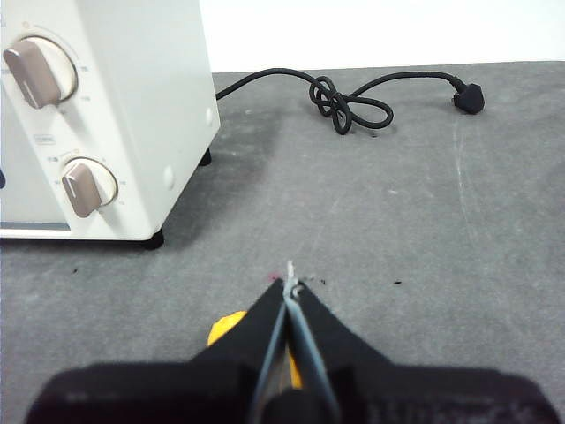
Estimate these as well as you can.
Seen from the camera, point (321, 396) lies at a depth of 78 mm.
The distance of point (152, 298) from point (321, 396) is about 237 mm.
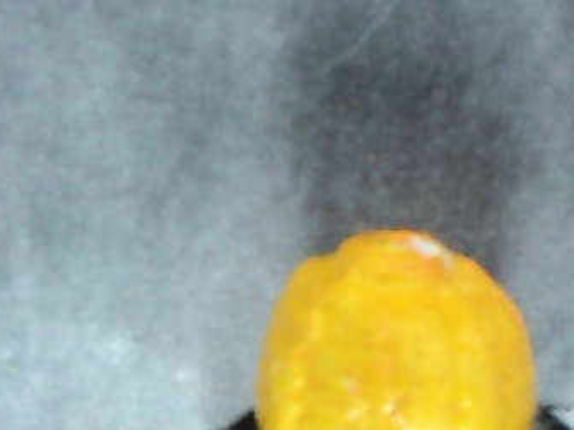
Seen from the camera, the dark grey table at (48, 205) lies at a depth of 148 mm.
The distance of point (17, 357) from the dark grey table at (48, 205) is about 33 mm.
